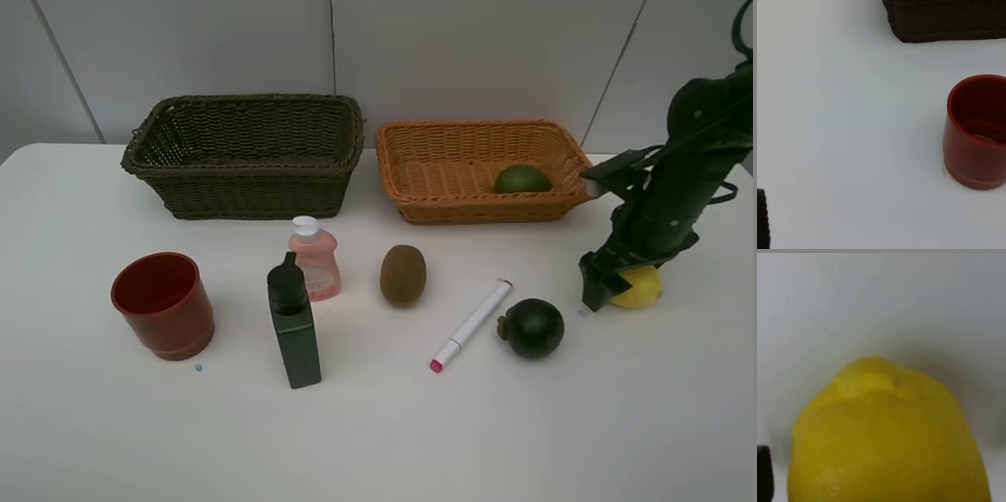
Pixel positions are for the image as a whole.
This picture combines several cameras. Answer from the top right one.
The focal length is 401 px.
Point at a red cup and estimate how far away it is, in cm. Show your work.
Position in the image: (993, 127)
Edges: (986, 189), (998, 76)
Size in the image = √((998 − 986)² + (189 − 76)²) = 114 px
True size ≈ 11.4 cm
Distance from the camera = focal length × true size / size in the image = 401 × 11.4 / 114 = 40.1 cm
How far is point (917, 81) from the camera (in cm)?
51.5
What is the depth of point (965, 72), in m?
0.528
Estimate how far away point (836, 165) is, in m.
0.433
